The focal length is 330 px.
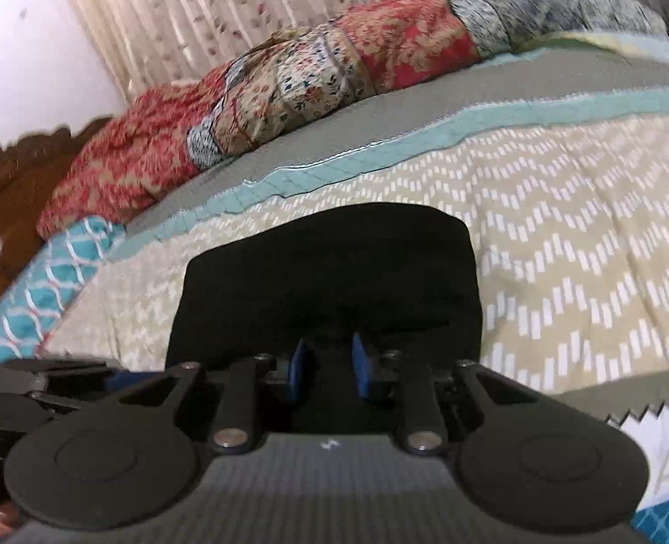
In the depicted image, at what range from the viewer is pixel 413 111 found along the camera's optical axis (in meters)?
0.461

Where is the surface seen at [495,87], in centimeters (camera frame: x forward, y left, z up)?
(40.3, -24.7, 28.1)

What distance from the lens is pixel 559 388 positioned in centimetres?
11.8

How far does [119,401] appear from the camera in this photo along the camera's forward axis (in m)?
0.063

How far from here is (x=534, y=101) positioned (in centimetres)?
32.2

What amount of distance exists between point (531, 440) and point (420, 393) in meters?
0.030

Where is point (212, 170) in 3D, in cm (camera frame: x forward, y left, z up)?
(68.6, 27.5, 23.0)

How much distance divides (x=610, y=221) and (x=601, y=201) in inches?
0.95

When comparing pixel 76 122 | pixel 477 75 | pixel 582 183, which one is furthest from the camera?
pixel 76 122

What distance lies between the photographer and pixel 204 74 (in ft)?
3.631

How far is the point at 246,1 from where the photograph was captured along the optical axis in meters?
0.893

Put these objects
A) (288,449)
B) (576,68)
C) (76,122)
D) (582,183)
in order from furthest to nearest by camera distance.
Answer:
1. (76,122)
2. (576,68)
3. (582,183)
4. (288,449)

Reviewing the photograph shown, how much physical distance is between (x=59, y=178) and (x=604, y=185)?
131.3 cm

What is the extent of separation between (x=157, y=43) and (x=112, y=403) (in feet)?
5.062

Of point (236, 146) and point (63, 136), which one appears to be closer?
point (236, 146)

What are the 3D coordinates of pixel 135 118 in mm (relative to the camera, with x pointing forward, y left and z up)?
(873, 668, 516)

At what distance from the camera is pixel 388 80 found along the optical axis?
0.524 meters

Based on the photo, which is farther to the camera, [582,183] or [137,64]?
[137,64]

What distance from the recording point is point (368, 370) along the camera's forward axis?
9.5 cm

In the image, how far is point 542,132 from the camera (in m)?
0.271

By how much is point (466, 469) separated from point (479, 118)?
0.408 meters

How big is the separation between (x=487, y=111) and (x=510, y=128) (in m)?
0.071

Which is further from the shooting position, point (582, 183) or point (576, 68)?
point (576, 68)
